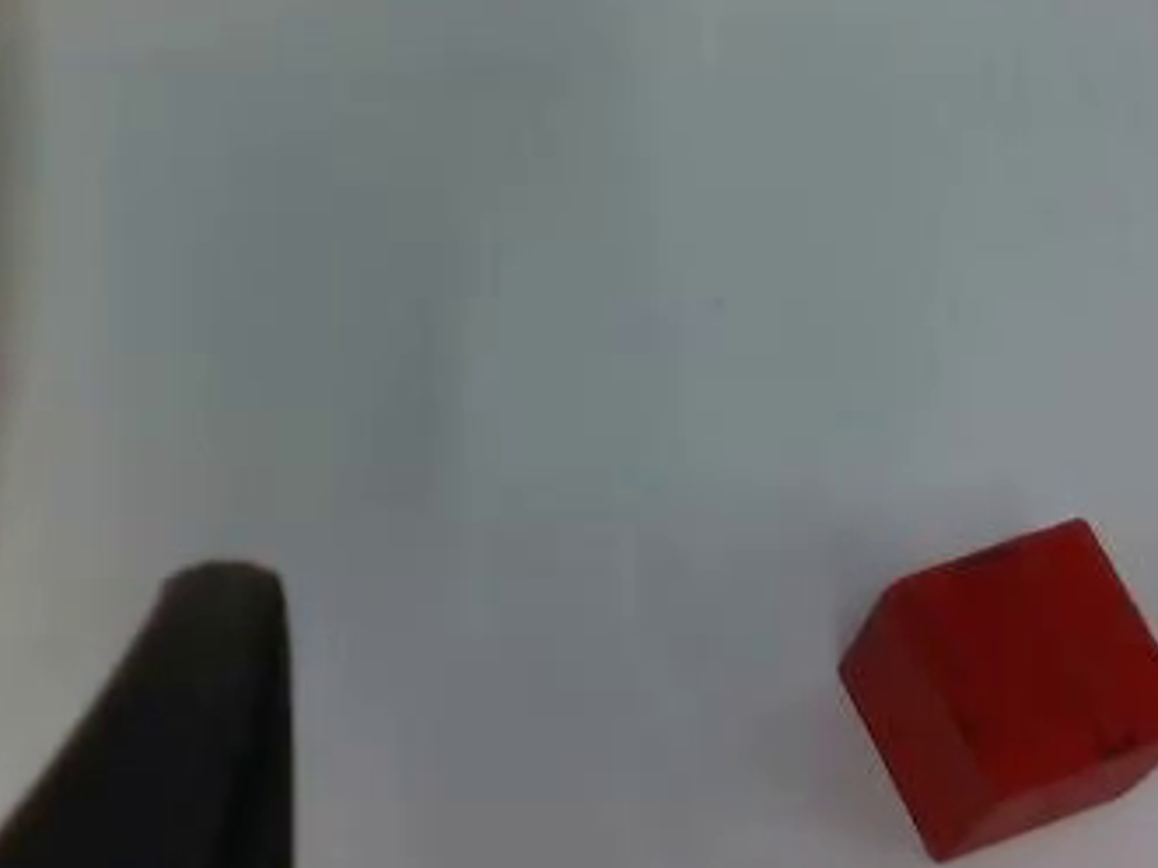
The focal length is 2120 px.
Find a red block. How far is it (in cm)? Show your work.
Position in the image: (1016, 687)
Endpoints: (878, 754), (1147, 619)
Span in pixels = √((1147 − 878)² + (754 − 619)²) = 301 px
True span ≈ 6.9 cm
Depth = focal length × true span / span in pixels = 2120 × 6.9 / 301 = 48.6 cm
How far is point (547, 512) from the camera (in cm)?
52.6
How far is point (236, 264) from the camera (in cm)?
56.5
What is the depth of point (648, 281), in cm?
56.5
